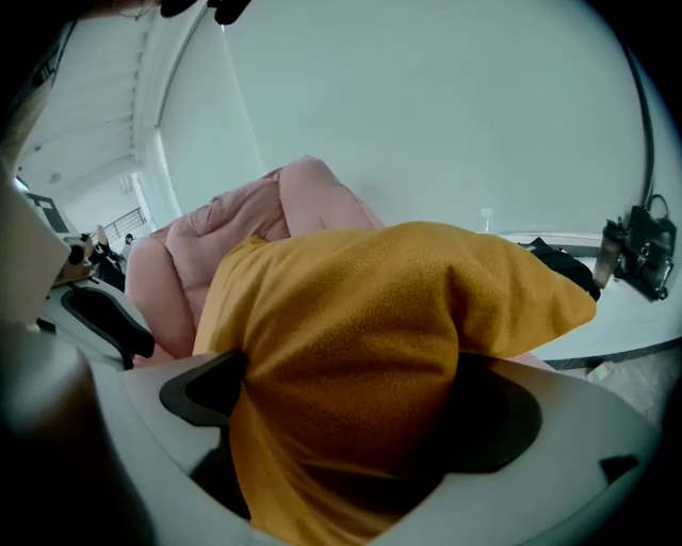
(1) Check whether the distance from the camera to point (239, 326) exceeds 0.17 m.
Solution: No.
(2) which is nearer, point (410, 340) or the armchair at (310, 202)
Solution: point (410, 340)
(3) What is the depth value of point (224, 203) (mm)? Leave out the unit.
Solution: 344
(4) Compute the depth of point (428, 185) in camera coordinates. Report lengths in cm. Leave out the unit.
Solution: 42.9
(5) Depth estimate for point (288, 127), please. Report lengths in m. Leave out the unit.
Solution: 0.479
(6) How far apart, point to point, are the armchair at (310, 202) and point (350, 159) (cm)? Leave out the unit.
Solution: 29.7
